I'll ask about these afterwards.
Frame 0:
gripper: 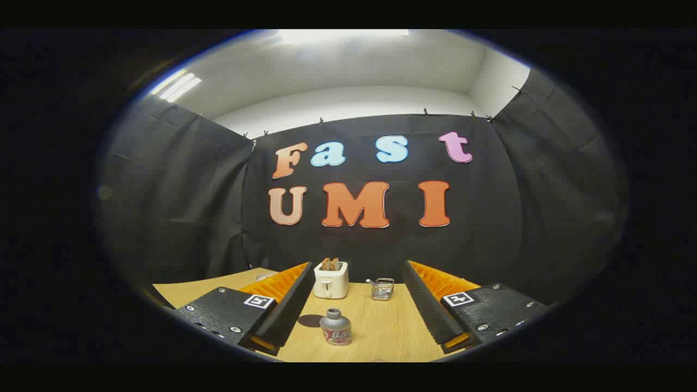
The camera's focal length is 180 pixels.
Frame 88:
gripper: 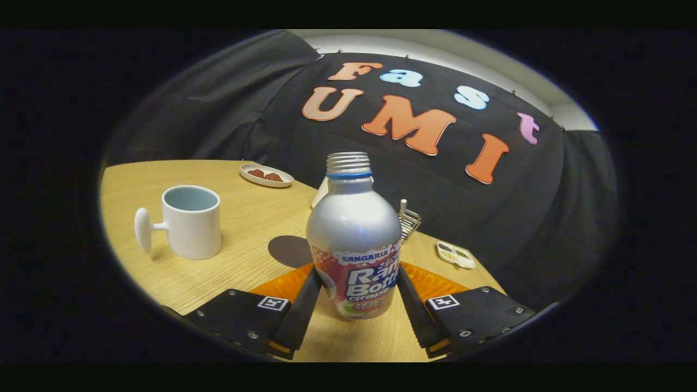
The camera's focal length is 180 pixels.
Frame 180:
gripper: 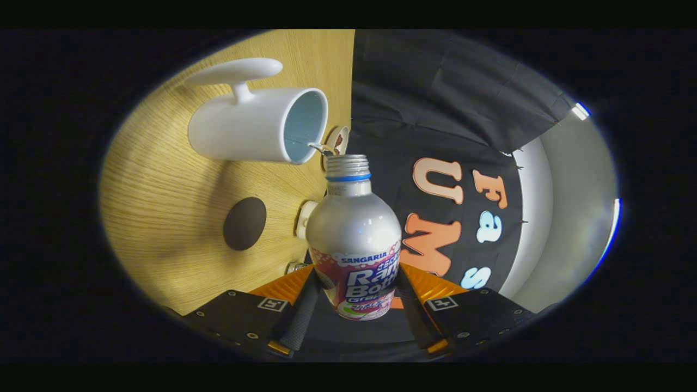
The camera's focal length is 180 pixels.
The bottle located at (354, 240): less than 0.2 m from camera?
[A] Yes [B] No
A
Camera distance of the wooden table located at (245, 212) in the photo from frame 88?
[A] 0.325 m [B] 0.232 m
A
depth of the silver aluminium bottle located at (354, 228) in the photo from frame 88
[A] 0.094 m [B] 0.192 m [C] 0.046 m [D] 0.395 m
A
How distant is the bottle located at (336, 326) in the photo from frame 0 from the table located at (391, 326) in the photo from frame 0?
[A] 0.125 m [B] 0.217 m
B
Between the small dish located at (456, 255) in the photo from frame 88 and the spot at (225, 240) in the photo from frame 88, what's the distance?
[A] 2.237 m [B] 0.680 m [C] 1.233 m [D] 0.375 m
B
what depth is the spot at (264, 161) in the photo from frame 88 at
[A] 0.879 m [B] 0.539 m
A
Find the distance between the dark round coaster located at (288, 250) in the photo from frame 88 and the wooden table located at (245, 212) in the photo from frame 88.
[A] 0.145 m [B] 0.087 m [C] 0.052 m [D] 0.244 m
A
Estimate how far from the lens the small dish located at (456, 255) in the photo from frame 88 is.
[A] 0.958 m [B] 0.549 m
B
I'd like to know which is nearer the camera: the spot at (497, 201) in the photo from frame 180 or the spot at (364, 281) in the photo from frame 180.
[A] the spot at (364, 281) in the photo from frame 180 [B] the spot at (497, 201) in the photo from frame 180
A
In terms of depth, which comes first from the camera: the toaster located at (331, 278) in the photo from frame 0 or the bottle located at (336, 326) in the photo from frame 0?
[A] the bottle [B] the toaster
A
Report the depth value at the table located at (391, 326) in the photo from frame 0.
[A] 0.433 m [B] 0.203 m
A
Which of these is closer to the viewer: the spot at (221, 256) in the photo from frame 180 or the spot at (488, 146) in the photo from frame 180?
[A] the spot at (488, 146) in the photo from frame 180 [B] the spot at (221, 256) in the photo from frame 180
B
